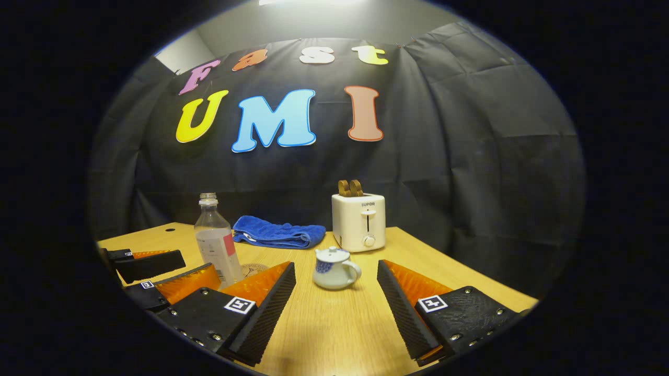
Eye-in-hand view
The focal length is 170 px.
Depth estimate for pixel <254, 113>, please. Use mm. Close to 583 millimeters.
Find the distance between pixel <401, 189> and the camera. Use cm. Around 68.4 centimeters.
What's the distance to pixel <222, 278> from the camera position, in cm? I'd estimate 17.8 centimeters.
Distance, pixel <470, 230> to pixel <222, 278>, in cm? Somewhere around 70.6 centimeters.
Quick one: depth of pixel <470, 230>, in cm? Looks like 43.4 centimeters.
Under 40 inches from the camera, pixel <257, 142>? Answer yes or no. yes
